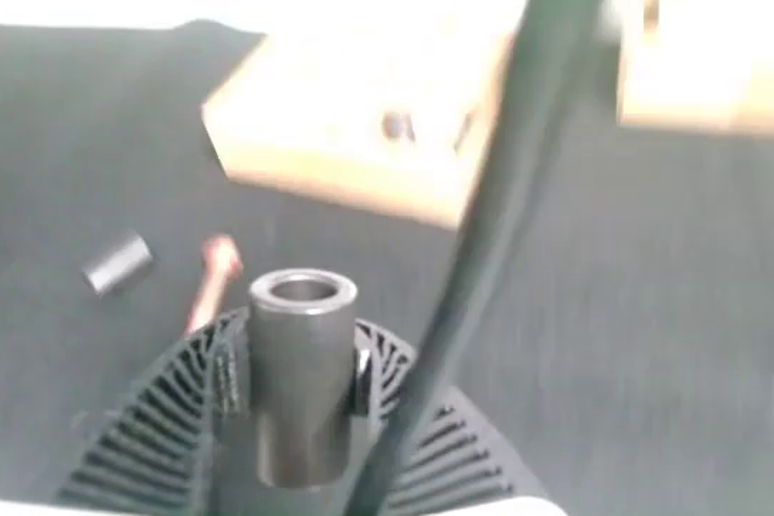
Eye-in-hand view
Operator: If you measured the loose sleeve at [118, 261] with a tape, what would you get along its longest side? No need to be exact.
Robot: Approximately 4 cm.
Operator: Now determine: the loose sleeve at [118, 261] or the dark sleeve at [299, 382], which is farther from the camera?
Robot: The loose sleeve.
